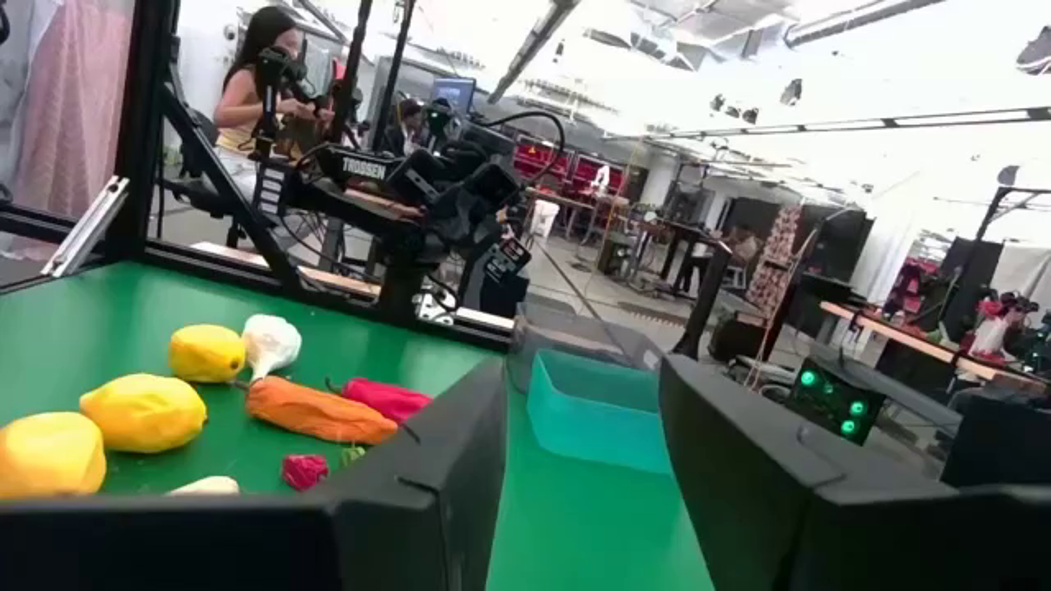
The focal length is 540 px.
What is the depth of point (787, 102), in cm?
470.4
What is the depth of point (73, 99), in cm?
181.1
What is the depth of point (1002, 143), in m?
3.467
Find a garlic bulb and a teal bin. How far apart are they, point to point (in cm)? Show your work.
Garlic bulb: pixel (271, 337), depth ≈ 51.0 cm
Teal bin: pixel (593, 407), depth ≈ 51.9 cm
Gap across the image ≈ 31.7 cm
Depth gap = 51.9 - 51.0 = 0.9 cm
Straight-line distance = √(gap across the image² + depth gap²) = √(31.7² + 0.9²) = 31.7 cm
